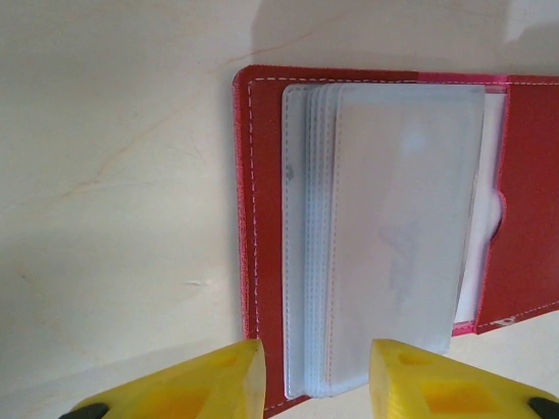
> Can you see if the red cover at (540, 169) is left of the fingertips? Return a boolean.
false
> how to center the jaws on the sleeves at (315, 374)? left or right, up or down, how much
left 0.0 centimetres, down 2.5 centimetres
> Determine the axial distance between the fingertips and the red cover at (540, 169).
7.9 centimetres
> How much further along its pointing direction must the tool tip go to reach the level of the sleeves at (315, 374)?
1.8 centimetres
> How much up-down offset separates the red cover at (540, 169) from the TCP's approach line in the tool frame?
up 1.9 centimetres
